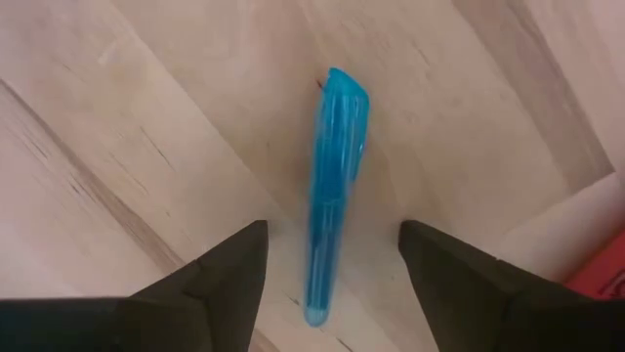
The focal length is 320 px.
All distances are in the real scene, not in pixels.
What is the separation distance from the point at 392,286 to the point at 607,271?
63 mm

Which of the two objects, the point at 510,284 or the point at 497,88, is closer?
the point at 510,284

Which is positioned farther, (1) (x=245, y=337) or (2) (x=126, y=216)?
(2) (x=126, y=216)

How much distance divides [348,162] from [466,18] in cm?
4.9

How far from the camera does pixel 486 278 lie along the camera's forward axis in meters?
0.065

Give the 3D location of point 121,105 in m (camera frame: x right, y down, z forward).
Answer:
(-0.056, -0.022, 0.094)

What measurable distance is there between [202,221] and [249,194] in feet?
0.063

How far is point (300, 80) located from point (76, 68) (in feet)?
0.216

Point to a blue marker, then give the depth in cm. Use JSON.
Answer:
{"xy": [333, 191], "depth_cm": 9.3}

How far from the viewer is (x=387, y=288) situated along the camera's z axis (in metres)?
0.108

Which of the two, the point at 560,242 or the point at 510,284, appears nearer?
the point at 510,284

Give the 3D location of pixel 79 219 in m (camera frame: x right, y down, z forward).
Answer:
(-0.079, 0.014, 0.107)

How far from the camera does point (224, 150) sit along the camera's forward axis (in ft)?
0.317

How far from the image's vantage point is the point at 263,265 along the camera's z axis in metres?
0.092

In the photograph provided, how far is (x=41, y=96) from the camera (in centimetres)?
9.5

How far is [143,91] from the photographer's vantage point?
0.093 m

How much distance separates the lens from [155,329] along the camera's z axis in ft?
0.127

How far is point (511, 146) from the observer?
9.1 centimetres
